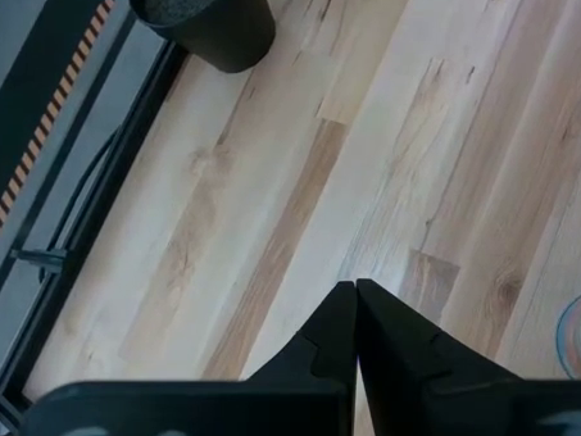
[INFO] the surface at (94, 272) camera depth: 46 cm
[INFO] distance camera to the surface at (87, 367): 43 cm
[INFO] greater camera distance (the surface at (193, 75), the surface at (517, 223)): the surface at (193, 75)
[INFO] the surface at (87, 367)–the surface at (530, 207) distance: 43 cm
[INFO] the surface at (517, 223)–the surface at (339, 64) distance: 22 cm
[INFO] depth to the surface at (273, 151): 40 cm
[INFO] the surface at (530, 207) distance from lens: 30 cm
